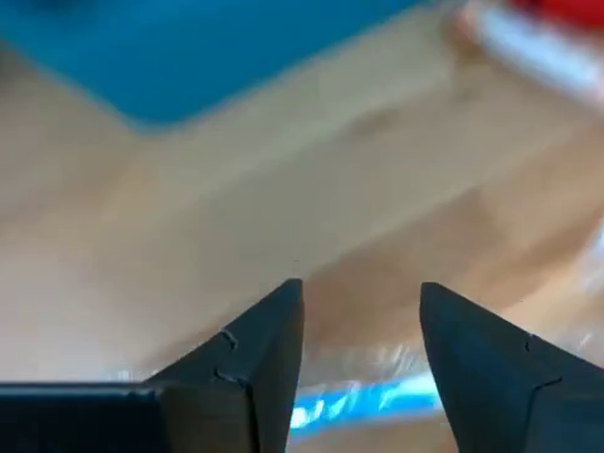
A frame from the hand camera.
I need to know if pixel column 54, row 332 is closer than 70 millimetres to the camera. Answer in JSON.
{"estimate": false}
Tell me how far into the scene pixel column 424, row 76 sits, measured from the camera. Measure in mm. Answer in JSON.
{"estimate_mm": 158}
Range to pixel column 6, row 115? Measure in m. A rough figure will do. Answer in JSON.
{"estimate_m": 0.15}
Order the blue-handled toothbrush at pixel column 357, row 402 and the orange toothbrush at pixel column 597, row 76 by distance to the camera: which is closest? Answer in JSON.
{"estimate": "blue-handled toothbrush"}
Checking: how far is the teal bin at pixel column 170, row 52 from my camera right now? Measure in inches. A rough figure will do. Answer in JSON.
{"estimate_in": 5}
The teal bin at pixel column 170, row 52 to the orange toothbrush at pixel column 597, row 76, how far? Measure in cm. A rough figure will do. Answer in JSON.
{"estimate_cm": 16}
